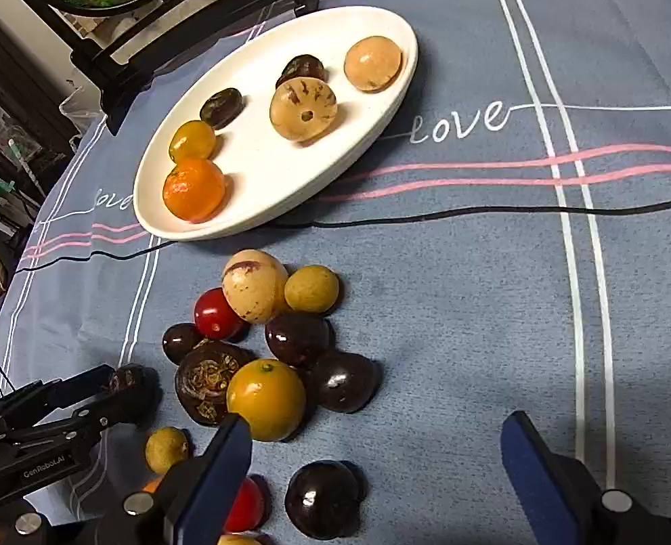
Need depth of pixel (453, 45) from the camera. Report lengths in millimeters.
270 millimeters
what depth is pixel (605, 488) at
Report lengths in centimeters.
11.8 centimeters
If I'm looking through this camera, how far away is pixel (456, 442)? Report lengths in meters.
0.156 meters
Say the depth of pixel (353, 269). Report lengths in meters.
0.223 meters
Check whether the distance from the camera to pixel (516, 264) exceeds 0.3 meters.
no
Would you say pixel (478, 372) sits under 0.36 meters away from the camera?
yes
